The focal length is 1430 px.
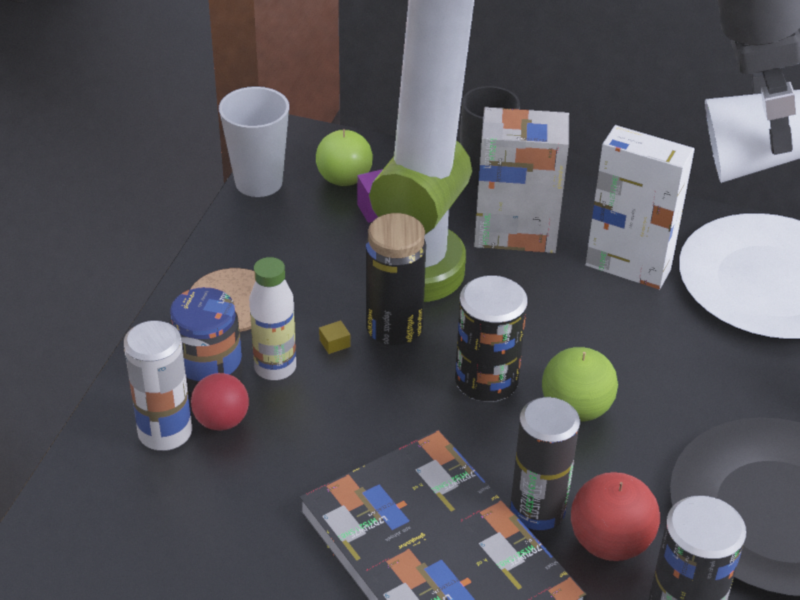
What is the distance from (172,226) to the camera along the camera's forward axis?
2983 millimetres

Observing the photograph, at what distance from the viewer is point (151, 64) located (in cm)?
342.0

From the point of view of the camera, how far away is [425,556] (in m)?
1.30

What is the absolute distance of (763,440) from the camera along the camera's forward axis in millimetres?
1423

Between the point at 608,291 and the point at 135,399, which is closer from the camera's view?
the point at 135,399

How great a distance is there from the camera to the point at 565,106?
2.04 metres

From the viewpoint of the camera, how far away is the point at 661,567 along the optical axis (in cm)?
123.5

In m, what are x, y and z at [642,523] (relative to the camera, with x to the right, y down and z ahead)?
(0.217, 0.200, 1.282)

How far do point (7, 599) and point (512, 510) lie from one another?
46.9 centimetres

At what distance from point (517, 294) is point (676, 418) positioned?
0.702 ft

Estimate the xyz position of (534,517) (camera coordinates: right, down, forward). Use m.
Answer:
(0.125, 0.203, 1.333)

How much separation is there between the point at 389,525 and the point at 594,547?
18.8cm

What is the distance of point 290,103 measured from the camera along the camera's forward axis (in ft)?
9.65

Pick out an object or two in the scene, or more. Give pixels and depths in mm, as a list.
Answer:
- block (334, 337): 1509 mm
- jar (207, 334): 1408 mm

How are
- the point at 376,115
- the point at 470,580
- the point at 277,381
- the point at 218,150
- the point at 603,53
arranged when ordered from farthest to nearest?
the point at 218,150, the point at 376,115, the point at 603,53, the point at 277,381, the point at 470,580

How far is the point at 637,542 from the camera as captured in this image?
1285 millimetres

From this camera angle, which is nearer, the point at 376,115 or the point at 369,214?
the point at 369,214

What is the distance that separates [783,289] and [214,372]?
64.0 cm
